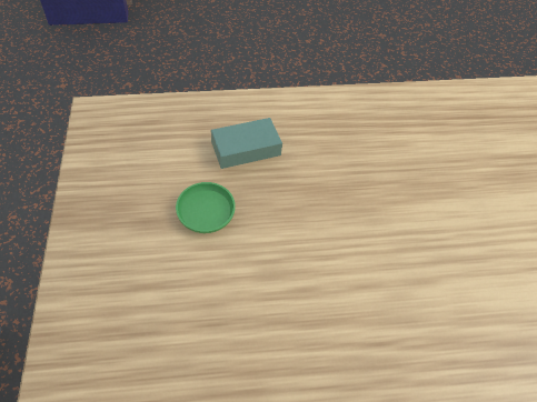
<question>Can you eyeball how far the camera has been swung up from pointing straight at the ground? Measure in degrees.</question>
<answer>35</answer>
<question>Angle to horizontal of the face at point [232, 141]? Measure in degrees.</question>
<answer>0</answer>
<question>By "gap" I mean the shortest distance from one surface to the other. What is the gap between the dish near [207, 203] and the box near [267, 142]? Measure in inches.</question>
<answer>1</answer>
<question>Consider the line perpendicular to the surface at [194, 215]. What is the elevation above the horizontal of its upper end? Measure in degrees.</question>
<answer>90</answer>
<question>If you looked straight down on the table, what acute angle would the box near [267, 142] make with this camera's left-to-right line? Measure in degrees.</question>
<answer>19</answer>
